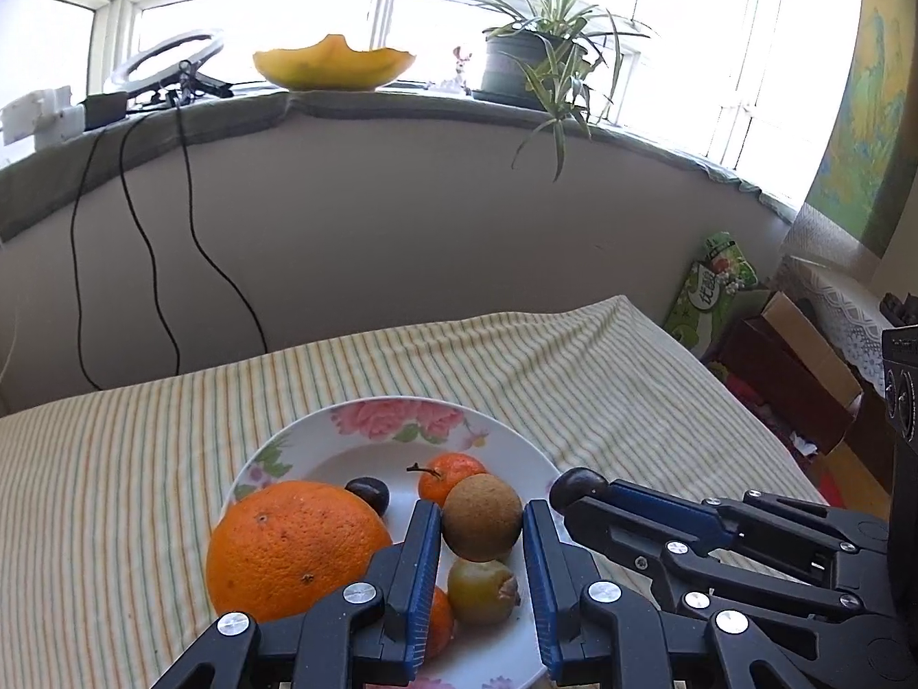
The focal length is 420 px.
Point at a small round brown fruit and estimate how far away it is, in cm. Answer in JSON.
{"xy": [480, 522], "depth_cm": 11.3}
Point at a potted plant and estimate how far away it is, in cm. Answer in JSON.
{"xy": [541, 57], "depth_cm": 34.2}
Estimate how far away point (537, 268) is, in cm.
57.3
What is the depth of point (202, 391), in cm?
25.6
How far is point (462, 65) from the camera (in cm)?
84.3
